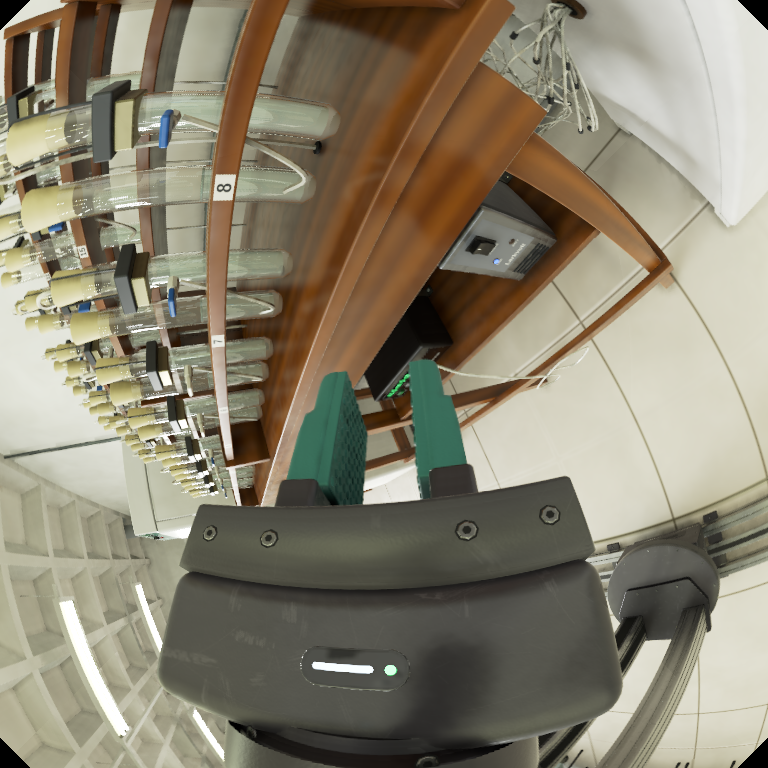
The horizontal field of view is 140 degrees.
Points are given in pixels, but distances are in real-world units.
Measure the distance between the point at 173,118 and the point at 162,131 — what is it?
0.062ft

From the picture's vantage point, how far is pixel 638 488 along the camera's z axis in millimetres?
864

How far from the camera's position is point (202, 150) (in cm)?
65.4

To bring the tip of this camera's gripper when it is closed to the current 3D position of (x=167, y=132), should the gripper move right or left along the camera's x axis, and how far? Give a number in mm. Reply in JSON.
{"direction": "left", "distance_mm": 122}

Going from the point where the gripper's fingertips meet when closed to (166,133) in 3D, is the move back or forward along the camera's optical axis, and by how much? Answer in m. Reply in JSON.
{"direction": "back", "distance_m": 0.026}

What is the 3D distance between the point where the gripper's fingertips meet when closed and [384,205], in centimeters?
12.3

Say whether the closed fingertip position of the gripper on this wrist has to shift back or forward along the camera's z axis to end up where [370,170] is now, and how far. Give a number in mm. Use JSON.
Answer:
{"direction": "forward", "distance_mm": 30}

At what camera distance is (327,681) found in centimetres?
3.6

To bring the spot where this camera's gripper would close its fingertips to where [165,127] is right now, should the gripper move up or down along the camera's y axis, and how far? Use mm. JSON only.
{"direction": "up", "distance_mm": 149}

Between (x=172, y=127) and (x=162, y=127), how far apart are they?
0.016m

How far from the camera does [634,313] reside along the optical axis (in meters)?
0.830

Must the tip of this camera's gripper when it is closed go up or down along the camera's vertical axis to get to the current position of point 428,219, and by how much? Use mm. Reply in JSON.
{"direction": "up", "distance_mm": 126}

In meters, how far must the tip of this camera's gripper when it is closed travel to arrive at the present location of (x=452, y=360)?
0.503

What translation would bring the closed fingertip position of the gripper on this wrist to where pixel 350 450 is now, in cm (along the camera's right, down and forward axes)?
(-1.3, 1.6, -2.5)

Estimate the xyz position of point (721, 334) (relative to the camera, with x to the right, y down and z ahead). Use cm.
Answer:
(104.9, -15.4, 56.1)

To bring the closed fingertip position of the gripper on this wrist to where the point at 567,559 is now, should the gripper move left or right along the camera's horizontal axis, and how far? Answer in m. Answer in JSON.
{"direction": "right", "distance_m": 0.034}

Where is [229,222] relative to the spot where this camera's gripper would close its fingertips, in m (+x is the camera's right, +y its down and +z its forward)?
(-0.100, -0.111, 0.036)

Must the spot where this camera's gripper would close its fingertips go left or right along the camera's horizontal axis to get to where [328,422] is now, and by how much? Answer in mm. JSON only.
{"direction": "left", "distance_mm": 19}

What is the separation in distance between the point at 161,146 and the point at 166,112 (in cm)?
2.1

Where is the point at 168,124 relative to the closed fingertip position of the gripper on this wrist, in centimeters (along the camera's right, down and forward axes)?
(-12.0, -15.0, -3.0)
